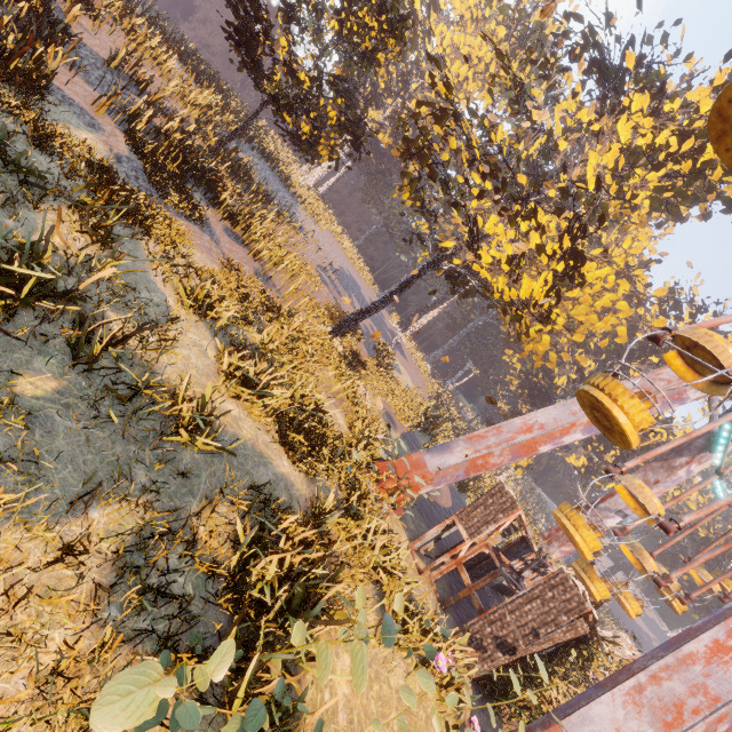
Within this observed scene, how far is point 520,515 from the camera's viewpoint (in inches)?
472

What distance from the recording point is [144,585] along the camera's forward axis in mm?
4418

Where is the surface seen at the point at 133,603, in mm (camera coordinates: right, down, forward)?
(-2668, 2720, 4195)

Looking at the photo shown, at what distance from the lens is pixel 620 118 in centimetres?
1423

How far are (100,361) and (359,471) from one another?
883 cm

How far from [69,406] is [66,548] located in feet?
6.90

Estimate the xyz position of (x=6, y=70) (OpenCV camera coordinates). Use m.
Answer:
(-9.17, -7.54, 9.33)

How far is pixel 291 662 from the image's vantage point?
540 centimetres

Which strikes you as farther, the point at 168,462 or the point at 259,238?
the point at 259,238

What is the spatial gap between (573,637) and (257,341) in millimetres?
12481

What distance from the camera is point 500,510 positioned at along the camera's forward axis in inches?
474

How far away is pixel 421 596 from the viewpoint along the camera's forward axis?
30.1 feet

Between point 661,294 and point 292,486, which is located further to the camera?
point 661,294

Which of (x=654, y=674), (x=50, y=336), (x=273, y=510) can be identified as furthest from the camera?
(x=654, y=674)

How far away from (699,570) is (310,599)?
2522cm

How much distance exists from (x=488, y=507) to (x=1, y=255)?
44.5 ft

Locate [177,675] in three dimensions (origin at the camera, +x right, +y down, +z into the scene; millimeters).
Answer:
(-1853, 3048, 3605)

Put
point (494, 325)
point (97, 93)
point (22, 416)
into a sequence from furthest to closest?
1. point (494, 325)
2. point (97, 93)
3. point (22, 416)

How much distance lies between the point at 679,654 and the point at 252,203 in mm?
24722

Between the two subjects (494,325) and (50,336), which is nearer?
(50,336)

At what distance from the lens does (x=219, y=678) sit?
2854 mm

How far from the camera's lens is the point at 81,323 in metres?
6.17

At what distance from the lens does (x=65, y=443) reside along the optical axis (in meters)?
5.00
